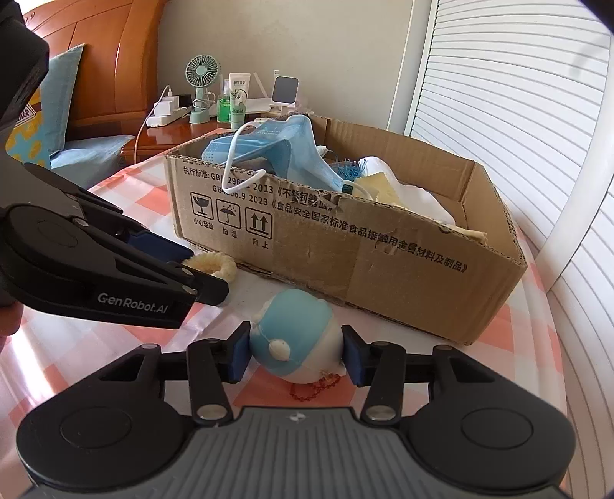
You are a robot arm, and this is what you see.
Measured in 3D, the distance from the small fan at (199, 88) to the scrunchie at (212, 266) is 71.7 centimetres.
From the viewpoint of this photo, the scrunchie at (212, 266) is 19.5 centimetres away.
How much farther the wooden bedside table at (168, 134) is than the spot at (217, 233) from the camera: 42.4 centimetres.
Looking at the small fan at (199, 88) and the spot at (105, 240), the camera sits closer to the spot at (105, 240).
The distance from the camera to the spot at (477, 324) is 15.0 centimetres.
The actual distance between the spot at (395, 196) and the wooden bedside table at (168, 134) is close to 62.4 centimetres.
The spot at (530, 192) sits 32.8 centimetres from the camera.
